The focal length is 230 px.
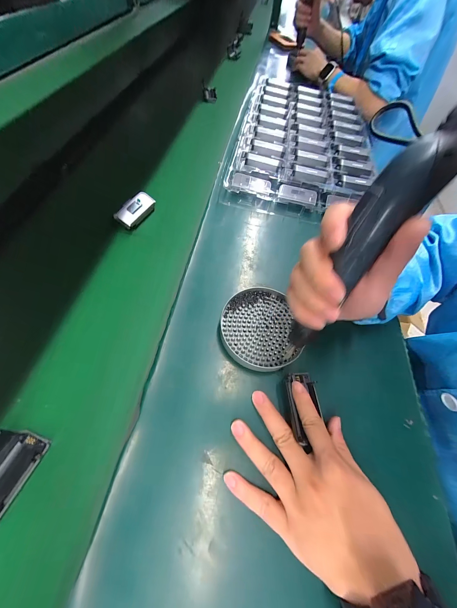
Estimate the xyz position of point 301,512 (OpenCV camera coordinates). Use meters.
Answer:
(0.064, 0.183, 0.201)

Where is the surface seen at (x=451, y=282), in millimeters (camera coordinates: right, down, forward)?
(292, -29, 300)

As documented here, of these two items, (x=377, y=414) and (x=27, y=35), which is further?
(x=27, y=35)

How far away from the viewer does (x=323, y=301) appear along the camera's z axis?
0.197m

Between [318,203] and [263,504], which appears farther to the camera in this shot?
[318,203]

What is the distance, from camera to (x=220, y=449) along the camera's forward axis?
246 millimetres

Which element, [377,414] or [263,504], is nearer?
[263,504]

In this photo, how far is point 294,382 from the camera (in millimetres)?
274

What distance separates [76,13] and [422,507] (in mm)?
1694

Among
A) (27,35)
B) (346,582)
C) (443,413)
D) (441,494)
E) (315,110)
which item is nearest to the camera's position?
(346,582)

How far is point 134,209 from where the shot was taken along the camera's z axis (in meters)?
0.392

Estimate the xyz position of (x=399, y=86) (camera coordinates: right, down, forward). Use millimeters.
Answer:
(453, -576, 604)

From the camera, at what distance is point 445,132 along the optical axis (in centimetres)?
14.4

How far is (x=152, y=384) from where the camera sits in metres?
0.275

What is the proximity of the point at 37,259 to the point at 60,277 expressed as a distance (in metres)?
0.044

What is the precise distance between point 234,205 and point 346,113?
1.497ft

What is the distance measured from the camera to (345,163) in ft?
1.534

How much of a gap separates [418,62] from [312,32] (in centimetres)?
45.4

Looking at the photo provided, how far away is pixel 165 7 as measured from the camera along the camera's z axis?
1.043 meters

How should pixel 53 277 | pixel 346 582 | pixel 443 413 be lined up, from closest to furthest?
1. pixel 346 582
2. pixel 443 413
3. pixel 53 277

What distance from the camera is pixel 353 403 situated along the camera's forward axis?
313 mm

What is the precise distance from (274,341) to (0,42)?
1381 millimetres

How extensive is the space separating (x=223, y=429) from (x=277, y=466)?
0.222 feet
